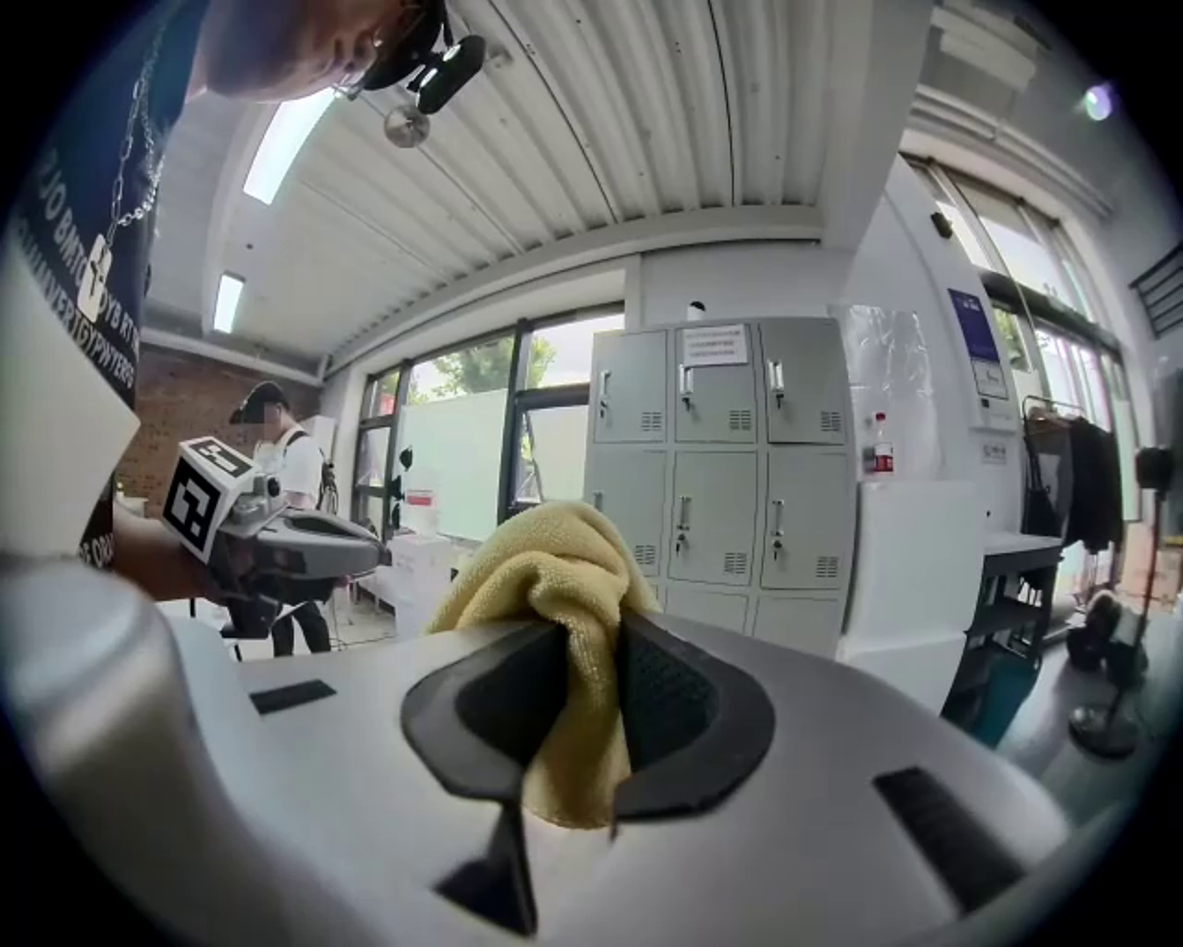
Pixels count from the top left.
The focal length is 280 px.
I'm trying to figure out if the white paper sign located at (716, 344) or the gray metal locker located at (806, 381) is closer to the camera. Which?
The gray metal locker.
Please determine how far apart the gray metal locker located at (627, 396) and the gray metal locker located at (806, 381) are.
About 616 mm.
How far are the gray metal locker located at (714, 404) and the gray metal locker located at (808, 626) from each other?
I'd say 785 mm.
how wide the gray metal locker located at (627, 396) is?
Probably around 270 mm.
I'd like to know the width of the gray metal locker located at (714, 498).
Something like 254 mm.
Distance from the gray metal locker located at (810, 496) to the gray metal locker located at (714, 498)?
Approximately 304 mm.
